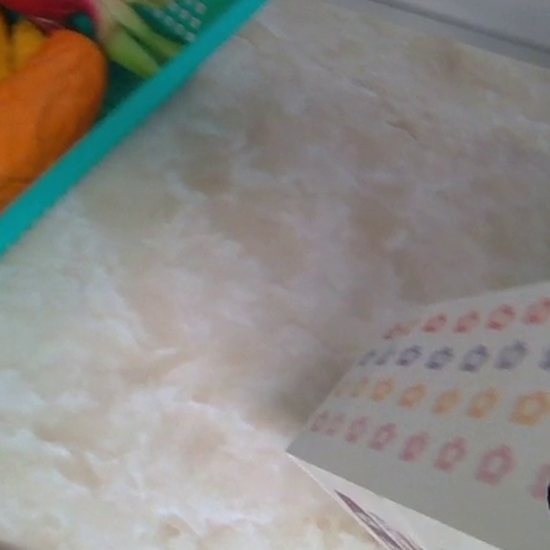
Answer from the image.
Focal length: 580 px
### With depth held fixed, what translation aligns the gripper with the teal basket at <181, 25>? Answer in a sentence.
Go 2.7in left and 1.5in up.

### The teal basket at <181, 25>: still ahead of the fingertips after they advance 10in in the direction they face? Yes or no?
Yes.

